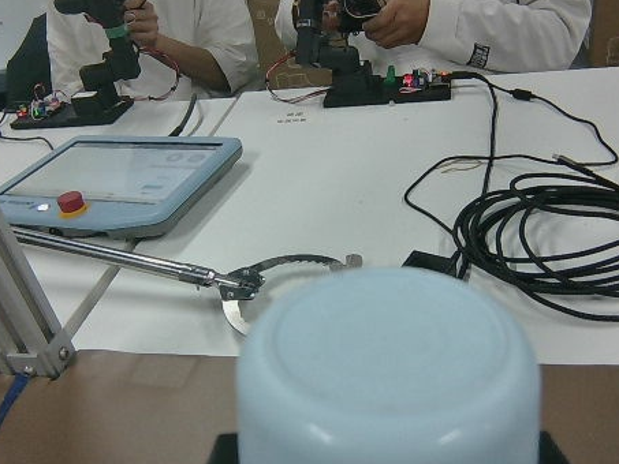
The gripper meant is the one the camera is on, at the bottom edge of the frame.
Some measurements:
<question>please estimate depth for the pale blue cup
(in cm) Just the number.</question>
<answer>10.3</answer>
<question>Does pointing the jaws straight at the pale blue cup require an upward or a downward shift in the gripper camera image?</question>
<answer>up</answer>
